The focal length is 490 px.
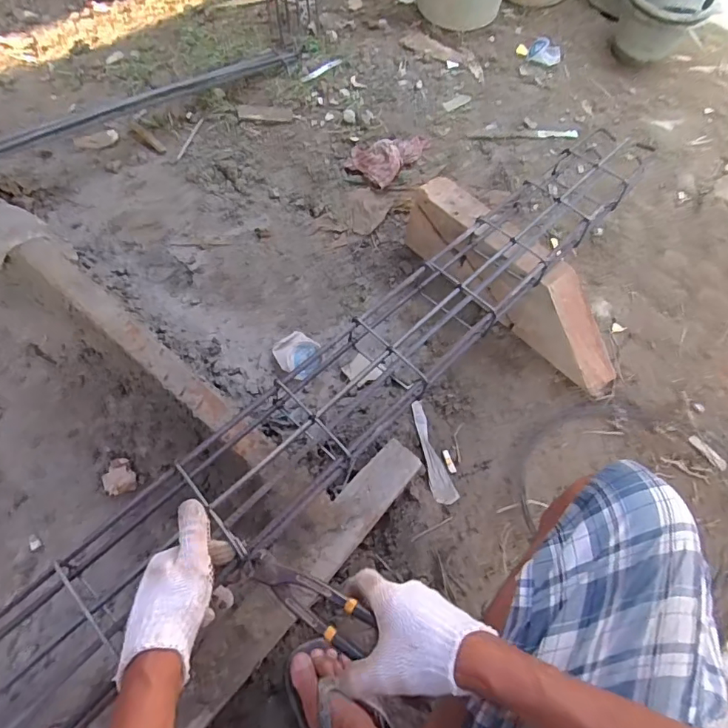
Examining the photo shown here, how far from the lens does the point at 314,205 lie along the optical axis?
108.0 cm

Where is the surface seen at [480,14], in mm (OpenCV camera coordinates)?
(326, -978, 1375)

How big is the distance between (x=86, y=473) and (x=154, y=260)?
0.423 m

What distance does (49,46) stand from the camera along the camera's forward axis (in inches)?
50.01

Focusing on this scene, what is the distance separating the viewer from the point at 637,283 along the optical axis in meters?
1.049

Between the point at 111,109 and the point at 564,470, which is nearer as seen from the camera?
the point at 564,470

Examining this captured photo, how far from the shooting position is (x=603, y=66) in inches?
53.67

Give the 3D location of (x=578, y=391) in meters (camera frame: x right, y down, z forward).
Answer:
(0.388, 0.049, 0.890)

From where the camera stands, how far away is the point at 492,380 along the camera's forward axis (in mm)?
907

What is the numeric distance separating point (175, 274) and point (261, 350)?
245 mm

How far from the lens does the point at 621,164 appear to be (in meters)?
1.074

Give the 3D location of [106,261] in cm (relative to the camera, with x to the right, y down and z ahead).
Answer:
(-50.1, -19.9, 95.4)

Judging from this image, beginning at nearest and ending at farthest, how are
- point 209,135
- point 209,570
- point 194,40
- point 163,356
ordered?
point 209,570 < point 163,356 < point 209,135 < point 194,40

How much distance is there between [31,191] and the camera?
3.315 feet

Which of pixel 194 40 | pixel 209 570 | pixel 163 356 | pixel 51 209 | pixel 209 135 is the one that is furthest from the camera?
pixel 194 40

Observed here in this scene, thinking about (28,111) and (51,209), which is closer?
(51,209)

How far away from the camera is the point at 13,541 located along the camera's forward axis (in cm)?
81.7

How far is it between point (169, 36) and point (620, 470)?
1.495 m

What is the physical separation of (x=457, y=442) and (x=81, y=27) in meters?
1.469

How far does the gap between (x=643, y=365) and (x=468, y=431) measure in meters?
0.350

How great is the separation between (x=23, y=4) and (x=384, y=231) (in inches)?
47.47

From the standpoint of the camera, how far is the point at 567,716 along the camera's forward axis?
35.4 centimetres

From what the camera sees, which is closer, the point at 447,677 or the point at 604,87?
the point at 447,677
